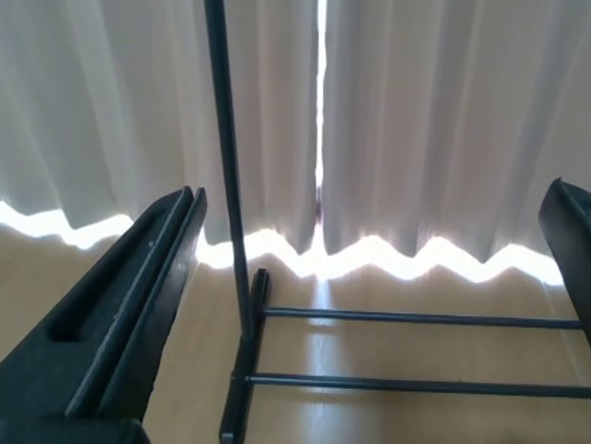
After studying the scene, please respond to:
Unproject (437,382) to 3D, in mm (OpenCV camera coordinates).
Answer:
(266, 302, 844)

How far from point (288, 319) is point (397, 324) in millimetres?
230

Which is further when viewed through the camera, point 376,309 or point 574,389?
point 376,309

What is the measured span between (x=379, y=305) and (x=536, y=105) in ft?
1.677

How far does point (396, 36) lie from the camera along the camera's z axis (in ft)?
2.654

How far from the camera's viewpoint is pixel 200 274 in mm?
1071

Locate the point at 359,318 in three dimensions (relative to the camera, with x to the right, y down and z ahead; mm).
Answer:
(135, 204, 966)

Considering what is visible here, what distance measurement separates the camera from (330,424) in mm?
799

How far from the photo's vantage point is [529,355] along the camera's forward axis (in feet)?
2.884

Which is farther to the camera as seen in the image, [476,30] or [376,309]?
[376,309]

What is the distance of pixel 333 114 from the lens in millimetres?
892

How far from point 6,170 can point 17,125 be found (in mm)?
136

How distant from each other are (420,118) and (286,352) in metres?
0.527

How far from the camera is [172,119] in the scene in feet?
3.276

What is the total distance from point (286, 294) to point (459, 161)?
471mm

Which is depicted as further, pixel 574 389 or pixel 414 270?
pixel 414 270

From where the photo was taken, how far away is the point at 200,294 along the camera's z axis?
1026 millimetres

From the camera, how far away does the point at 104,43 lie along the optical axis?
2.972 feet

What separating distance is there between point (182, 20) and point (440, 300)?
2.517 ft

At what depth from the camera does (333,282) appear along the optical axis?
1.049 metres

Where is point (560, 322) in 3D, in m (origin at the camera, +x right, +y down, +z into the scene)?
(0.553, 0.211, 0.912)
